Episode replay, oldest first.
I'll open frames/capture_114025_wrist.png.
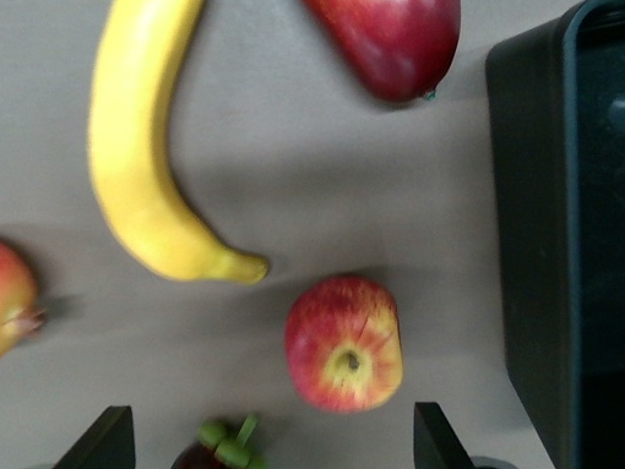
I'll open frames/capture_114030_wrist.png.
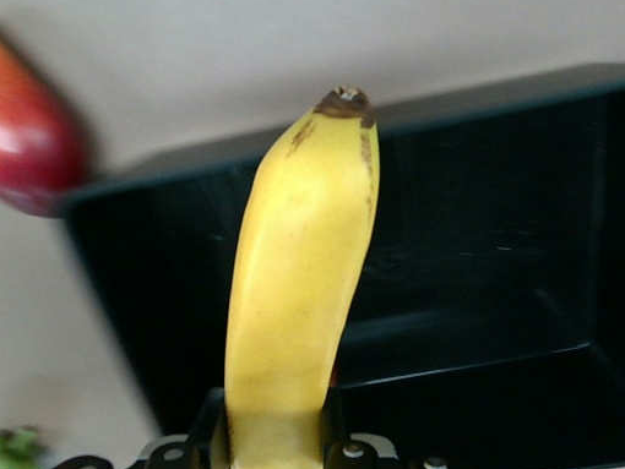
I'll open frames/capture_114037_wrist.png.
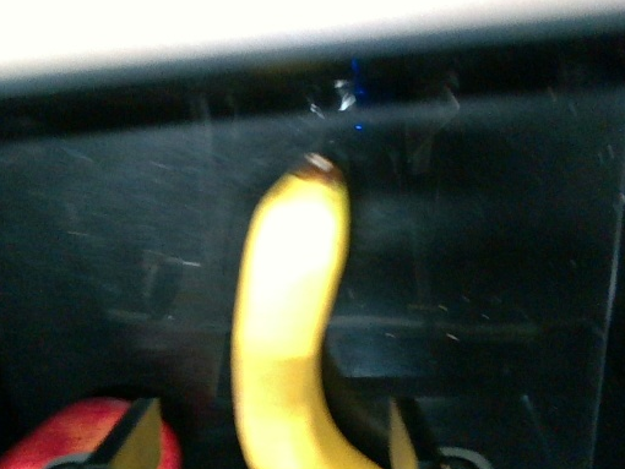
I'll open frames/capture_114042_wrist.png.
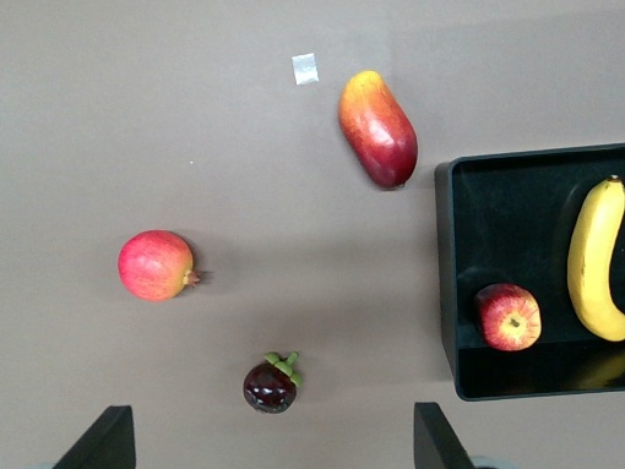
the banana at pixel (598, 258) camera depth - 0.505 m.
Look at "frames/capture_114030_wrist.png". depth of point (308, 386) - 0.133 m.
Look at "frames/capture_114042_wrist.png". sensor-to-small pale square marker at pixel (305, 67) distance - 0.508 m.
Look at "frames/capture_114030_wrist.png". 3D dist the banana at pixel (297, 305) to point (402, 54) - 0.215 m.
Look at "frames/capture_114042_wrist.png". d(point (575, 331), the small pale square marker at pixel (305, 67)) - 0.434 m.
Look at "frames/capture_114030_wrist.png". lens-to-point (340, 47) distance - 0.285 m.
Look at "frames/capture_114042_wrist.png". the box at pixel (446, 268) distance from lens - 0.485 m.
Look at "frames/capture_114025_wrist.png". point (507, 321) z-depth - 0.300 m.
